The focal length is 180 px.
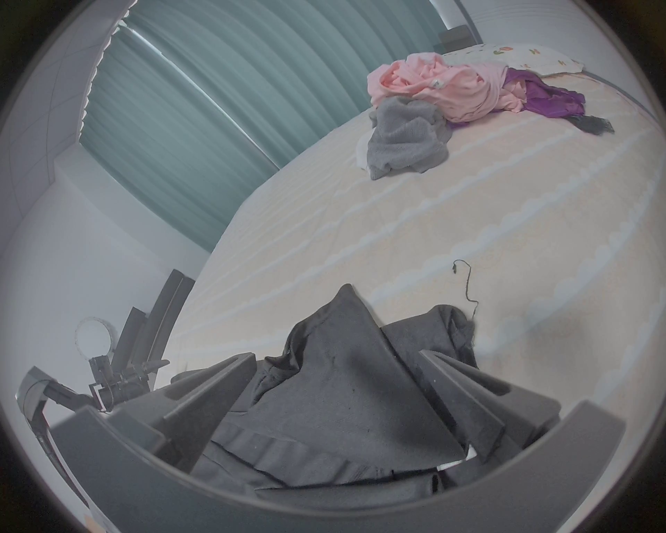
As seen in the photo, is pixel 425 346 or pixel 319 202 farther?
pixel 319 202

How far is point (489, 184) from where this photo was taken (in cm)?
15.1

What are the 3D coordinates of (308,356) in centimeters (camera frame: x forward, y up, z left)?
(16.3, -8.8, 2.4)

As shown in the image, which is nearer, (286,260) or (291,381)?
(291,381)

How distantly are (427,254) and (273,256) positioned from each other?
0.944 ft

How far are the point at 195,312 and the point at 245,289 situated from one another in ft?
1.21

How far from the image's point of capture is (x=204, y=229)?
194.5cm

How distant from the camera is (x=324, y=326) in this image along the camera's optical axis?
17.6 centimetres

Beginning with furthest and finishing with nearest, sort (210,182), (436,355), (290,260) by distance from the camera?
1. (210,182)
2. (290,260)
3. (436,355)

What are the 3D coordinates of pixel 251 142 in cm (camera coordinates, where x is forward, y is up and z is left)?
(120.4, 100.0, 66.2)

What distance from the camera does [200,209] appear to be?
1.72 metres

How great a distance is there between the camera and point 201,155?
124.8cm

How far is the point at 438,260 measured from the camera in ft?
0.49

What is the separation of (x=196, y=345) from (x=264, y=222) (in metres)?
0.41

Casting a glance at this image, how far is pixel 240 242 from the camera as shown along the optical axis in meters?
0.59

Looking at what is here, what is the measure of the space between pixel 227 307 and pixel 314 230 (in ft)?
0.87

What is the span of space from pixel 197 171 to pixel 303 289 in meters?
1.96

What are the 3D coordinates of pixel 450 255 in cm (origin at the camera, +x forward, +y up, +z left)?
(14.5, 1.0, -10.6)

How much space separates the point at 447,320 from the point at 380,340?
2.03 inches

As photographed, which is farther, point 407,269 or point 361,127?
point 361,127

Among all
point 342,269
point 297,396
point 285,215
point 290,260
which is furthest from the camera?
point 285,215

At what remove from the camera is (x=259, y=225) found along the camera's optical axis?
0.56 m

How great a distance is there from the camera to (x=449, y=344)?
97 mm
